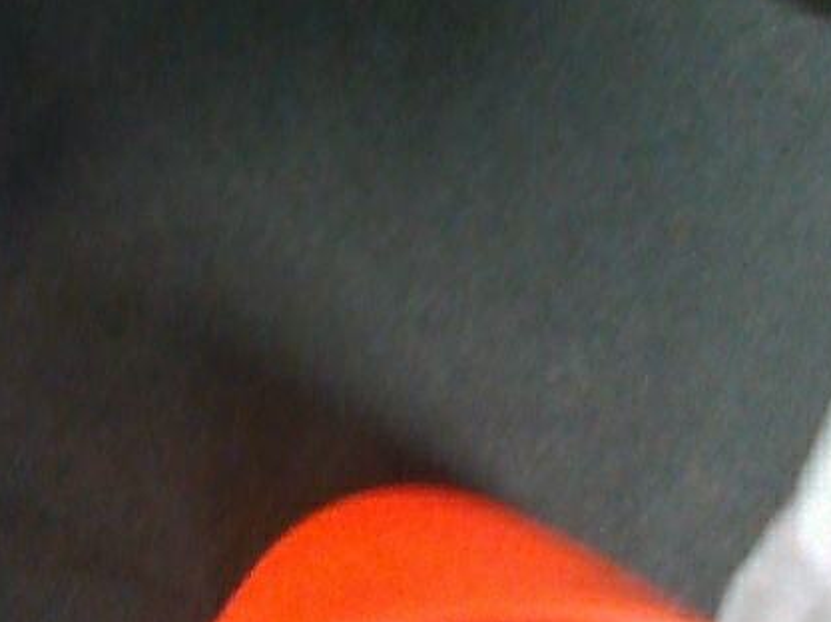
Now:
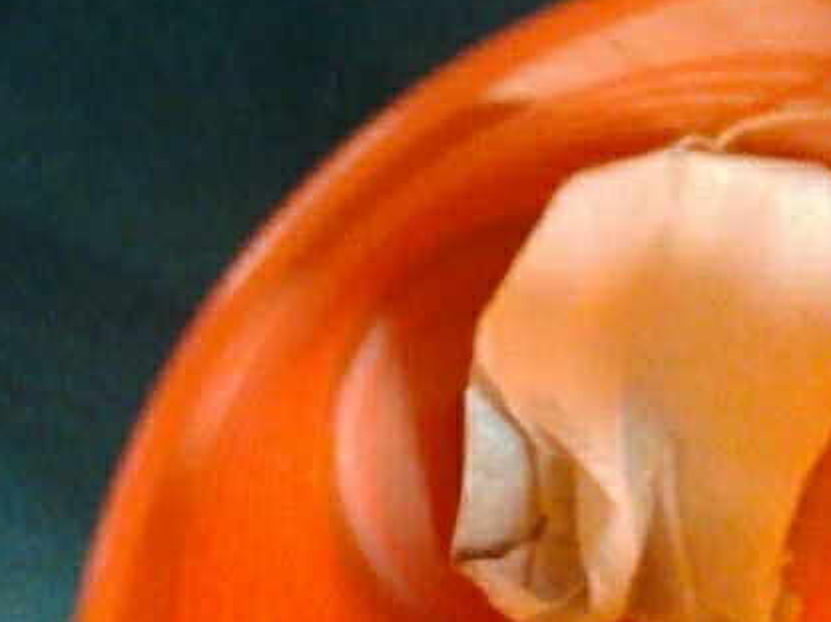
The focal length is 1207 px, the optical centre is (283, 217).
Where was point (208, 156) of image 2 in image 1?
[150, 445]
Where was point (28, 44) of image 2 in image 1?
[10, 351]
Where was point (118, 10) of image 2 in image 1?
[83, 327]
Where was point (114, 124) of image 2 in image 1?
[76, 417]
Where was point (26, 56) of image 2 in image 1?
[8, 361]
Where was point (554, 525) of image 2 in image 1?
out of view
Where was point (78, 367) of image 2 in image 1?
[40, 611]
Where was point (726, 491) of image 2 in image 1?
out of view
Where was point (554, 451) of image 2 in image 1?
out of view
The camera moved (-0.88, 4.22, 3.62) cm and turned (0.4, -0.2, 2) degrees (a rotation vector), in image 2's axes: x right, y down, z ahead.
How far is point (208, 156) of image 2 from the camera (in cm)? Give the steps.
In image 1: (150, 445)
Lens distortion: small
Corrected for the turn = (150, 445) rotated by (-0.4, 0.2, -2) degrees = (162, 458)
Shift in y = 458 - 156 = 302 px
Pixels from centre = 458 - 217 = 241 px
Depth = (focal length · move down - pixels from centre · move ahead) / shift = (1207 · 4.22 - 241 · 3.62) / 302 = (5093.54 - 872.42) / 302 = 4221.12 / 302 = 14.0 cm
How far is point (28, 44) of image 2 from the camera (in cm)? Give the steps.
In image 1: (10, 351)
Lens distortion: small
Corrected for the turn = (10, 351) rotated by (-0.4, 0.2, -2) degrees = (19, 369)
Shift in y = 369 - 44 = 325 px
Pixels from centre = 369 - 217 = 152 px
Depth = (focal length · move down - pixels from centre · move ahead) / shift = (1207 · 4.22 - 152 · 3.62) / 325 = (5093.54 - 550.24) / 325 = 4543.3 / 325 = 14.0 cm
